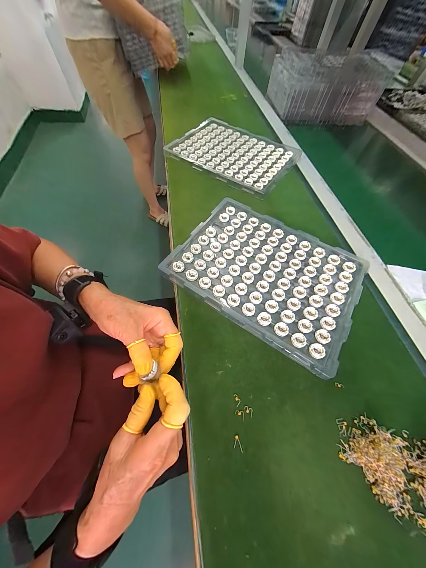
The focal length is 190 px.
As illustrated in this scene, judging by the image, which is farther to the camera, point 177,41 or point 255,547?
point 177,41

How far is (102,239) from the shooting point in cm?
158.7

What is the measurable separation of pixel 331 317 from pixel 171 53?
1.140 meters

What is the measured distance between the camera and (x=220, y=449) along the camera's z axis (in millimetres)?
246

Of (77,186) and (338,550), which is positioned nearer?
(338,550)

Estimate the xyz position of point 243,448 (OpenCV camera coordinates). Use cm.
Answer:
(4.0, 22.0, 24.7)

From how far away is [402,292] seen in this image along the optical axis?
36.9cm

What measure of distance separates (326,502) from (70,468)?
0.347 meters

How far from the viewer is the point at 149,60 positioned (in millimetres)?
773

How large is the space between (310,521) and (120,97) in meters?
1.389

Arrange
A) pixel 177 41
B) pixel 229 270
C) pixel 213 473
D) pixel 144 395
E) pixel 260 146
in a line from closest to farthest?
pixel 144 395
pixel 213 473
pixel 229 270
pixel 260 146
pixel 177 41

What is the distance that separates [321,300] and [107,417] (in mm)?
411

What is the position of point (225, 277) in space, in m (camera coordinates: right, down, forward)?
(0.024, -0.012, 0.357)

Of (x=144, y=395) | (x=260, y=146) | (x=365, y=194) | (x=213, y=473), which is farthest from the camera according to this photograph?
(x=365, y=194)

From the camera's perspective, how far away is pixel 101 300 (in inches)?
9.01

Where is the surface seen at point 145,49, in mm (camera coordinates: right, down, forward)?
(-269, -934, 738)

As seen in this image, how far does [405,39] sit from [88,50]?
1.936 meters

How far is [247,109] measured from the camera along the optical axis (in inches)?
30.41

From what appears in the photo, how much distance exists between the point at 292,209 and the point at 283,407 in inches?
17.07

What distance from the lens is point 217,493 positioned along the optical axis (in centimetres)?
22.7

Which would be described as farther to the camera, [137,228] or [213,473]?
[137,228]

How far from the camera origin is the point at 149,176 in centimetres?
122.6

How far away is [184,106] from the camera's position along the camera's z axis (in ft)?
2.733
